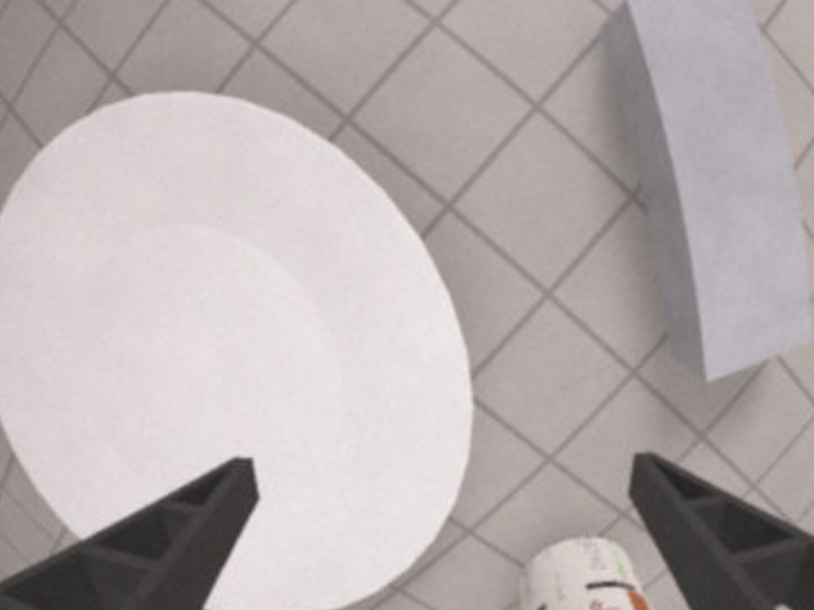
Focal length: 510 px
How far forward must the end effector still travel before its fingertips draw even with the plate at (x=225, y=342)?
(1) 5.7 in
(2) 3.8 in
(2)
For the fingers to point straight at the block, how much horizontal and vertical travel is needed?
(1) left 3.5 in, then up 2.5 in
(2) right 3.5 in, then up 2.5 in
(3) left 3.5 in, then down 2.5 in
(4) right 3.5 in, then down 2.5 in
(2)
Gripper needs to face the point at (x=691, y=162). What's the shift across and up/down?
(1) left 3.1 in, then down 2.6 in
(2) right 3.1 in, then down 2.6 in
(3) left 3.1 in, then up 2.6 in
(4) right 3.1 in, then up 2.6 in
(4)
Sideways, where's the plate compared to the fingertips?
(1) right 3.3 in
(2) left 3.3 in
(2)
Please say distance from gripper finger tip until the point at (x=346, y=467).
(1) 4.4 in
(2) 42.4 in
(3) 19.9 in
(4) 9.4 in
(1)
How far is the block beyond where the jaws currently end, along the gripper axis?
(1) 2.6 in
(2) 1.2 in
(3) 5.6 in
(1)
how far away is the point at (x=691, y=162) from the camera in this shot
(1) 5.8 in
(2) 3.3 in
(1)
